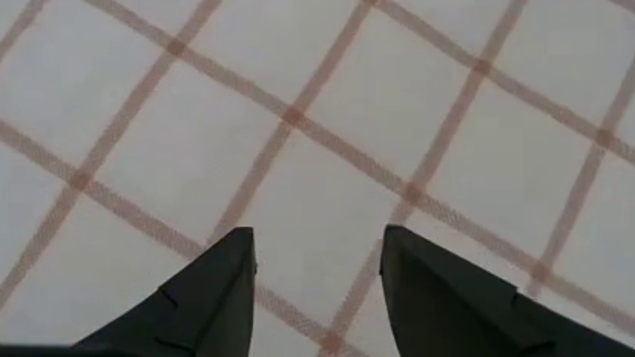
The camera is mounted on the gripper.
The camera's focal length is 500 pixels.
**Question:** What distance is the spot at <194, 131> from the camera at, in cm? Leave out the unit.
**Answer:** 19.3

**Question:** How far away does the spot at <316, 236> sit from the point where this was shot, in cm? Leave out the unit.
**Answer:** 19.4

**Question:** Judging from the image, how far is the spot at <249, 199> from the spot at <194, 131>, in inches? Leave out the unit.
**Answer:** 1.4

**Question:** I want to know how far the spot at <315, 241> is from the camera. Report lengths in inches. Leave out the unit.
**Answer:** 7.6

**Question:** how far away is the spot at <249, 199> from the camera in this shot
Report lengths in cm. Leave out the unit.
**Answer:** 19.2

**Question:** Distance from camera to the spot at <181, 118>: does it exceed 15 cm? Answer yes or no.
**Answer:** yes

